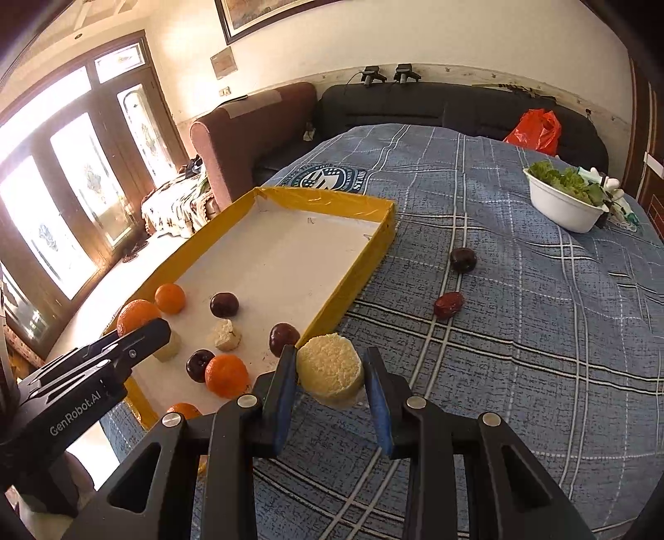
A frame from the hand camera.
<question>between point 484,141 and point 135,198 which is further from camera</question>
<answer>point 135,198</answer>
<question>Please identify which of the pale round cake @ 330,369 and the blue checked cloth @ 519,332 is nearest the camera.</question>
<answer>the pale round cake</answer>
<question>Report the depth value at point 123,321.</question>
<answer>13.0 centimetres</answer>
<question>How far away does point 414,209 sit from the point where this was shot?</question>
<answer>31.8 centimetres</answer>
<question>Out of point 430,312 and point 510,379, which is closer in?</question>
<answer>point 510,379</answer>
